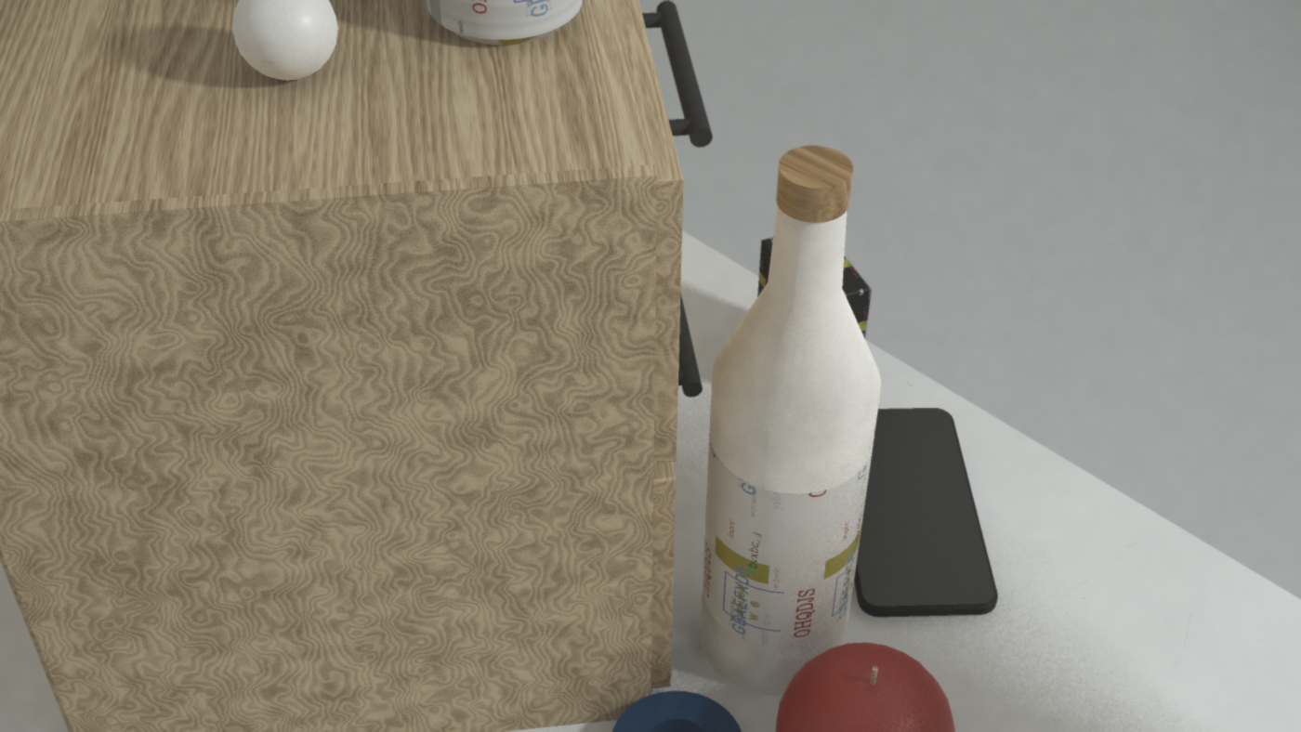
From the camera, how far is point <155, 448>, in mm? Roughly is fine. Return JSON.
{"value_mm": 643}
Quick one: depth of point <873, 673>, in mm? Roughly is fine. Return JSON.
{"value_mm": 723}
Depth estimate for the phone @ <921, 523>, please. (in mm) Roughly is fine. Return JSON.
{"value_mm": 895}
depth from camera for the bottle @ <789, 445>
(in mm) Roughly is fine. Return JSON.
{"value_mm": 697}
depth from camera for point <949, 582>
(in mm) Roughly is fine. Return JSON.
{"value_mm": 863}
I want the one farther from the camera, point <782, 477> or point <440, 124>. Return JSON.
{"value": "point <782, 477>"}
